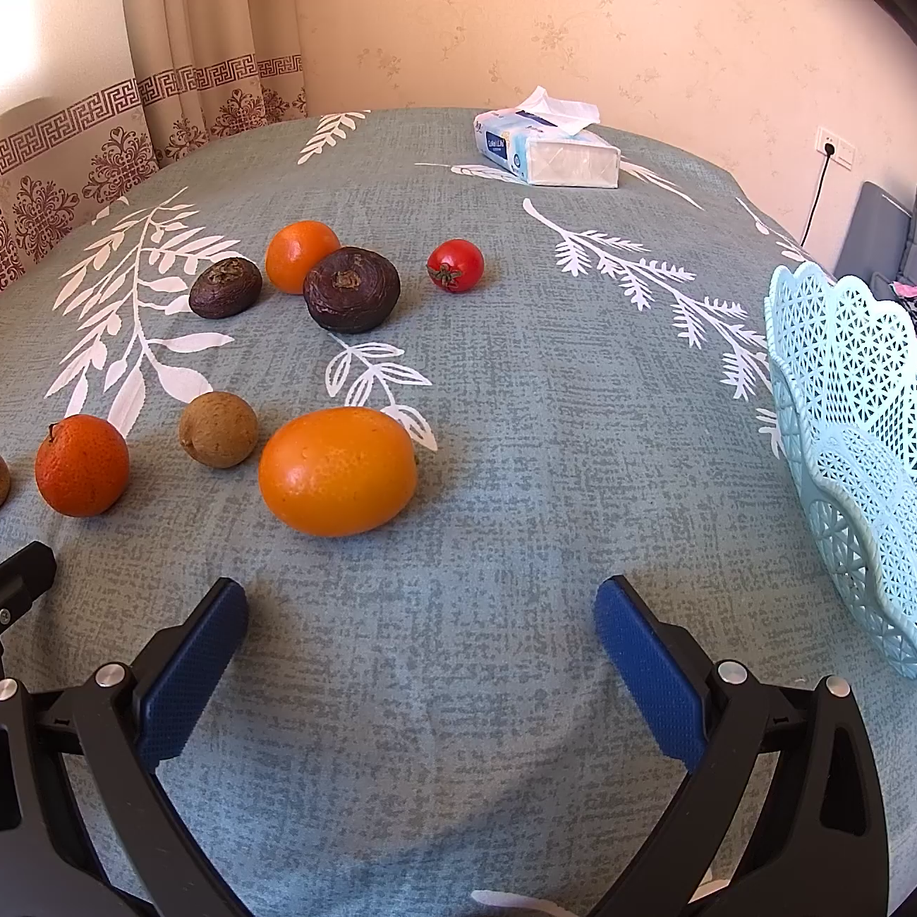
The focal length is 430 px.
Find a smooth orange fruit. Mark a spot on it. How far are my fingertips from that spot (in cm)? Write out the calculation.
Where the fingertips would meet: at (420, 582), depth ≈ 12.9 cm
Smooth orange fruit: at (337, 469), depth ≈ 10.6 cm
Forward = object depth - fingertip depth = 10.6 - 12.9 = -2.3 cm
Right of the fingertips ≈ -2.1 cm
Down from the fingertips ≈ -3.5 cm
Total distance = sqrt(forward^2 + right^2 + down^2) = sqrt((-2.3)^2 + (-2.1)^2 + (-3.5)^2) = 4.7 cm
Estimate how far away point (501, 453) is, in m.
0.14
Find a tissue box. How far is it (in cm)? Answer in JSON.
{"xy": [521, 141], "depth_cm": 26.4}
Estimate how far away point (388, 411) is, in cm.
15.4
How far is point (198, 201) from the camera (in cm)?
31.8
